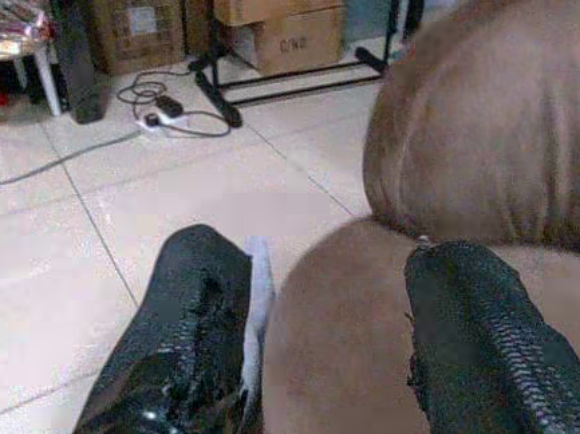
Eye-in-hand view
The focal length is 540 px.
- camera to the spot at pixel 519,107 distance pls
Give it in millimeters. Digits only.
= 607
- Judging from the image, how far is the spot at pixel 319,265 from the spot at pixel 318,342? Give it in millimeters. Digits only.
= 124
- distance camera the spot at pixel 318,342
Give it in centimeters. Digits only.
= 55.7
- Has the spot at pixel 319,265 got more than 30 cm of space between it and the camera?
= yes
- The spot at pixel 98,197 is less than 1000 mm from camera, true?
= no
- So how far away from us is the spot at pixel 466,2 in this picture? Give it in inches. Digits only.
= 25.3
